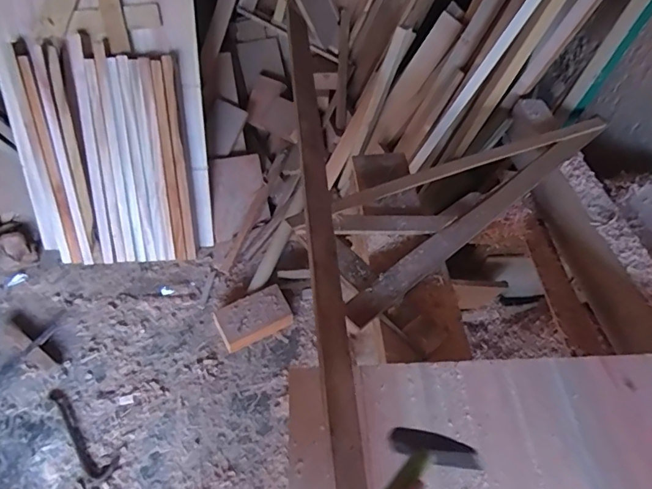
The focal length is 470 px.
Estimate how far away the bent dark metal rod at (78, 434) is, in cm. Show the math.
Opposite edges: (48, 395), (113, 471)
Real size ≈ 26.7 cm
Size in pixels = √((113 - 48)² + (471 - 395)²) = 100 px
Distance = focal length × real size / size in pixels = 470 × 26.7 / 100 = 125.5 cm
